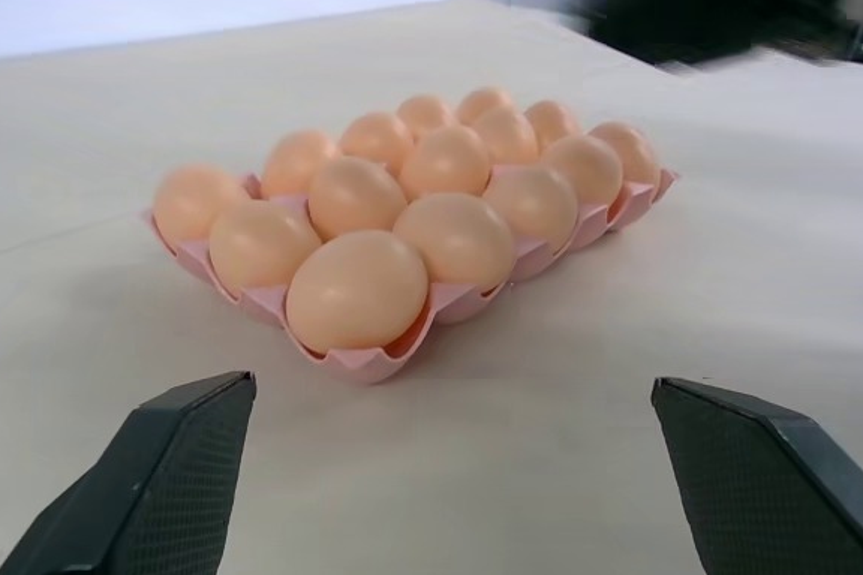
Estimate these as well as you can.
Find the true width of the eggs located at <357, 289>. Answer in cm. roughly 4.3 cm
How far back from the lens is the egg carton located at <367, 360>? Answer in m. It's about 0.175 m away.
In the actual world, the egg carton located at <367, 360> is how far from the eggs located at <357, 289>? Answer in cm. Estimated: 2.1 cm.
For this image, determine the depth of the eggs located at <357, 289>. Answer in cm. 17.3 cm, roughly.
